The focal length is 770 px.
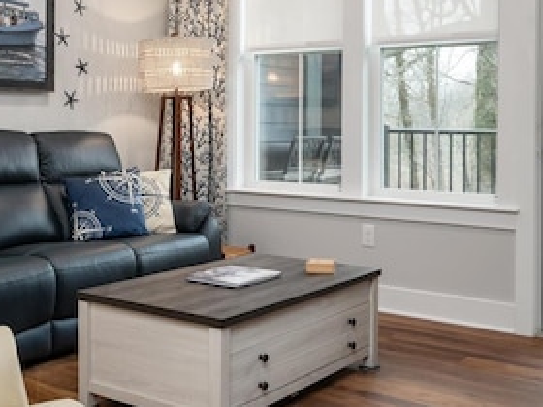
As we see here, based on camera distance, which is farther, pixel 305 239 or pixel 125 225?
pixel 305 239

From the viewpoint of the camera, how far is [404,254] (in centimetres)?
453

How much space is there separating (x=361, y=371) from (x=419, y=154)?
60.7 inches

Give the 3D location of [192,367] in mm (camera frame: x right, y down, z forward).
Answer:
(-269, 549, 2669)

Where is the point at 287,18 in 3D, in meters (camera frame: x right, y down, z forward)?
(0.11, -1.19, 4.91)

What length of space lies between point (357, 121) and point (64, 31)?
186 cm

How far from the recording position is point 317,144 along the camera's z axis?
4.92m

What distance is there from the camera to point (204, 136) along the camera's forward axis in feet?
17.0

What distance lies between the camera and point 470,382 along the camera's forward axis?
11.1ft

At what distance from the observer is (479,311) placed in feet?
14.1

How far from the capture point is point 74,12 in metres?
4.63

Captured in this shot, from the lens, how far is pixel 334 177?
15.9 feet

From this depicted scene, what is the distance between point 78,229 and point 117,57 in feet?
4.73

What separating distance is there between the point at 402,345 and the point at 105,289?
1636 millimetres

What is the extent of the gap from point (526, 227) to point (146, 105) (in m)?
2.56

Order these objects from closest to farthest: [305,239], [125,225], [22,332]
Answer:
[22,332], [125,225], [305,239]

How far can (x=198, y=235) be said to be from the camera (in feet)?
14.0

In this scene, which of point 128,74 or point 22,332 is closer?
point 22,332

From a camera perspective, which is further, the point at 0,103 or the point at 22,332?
the point at 0,103

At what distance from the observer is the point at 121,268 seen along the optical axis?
371 centimetres

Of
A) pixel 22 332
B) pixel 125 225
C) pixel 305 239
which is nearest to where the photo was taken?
pixel 22 332

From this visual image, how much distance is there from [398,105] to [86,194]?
1.89 metres

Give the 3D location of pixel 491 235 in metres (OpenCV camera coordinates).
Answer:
(1.17, 0.16, 4.23)
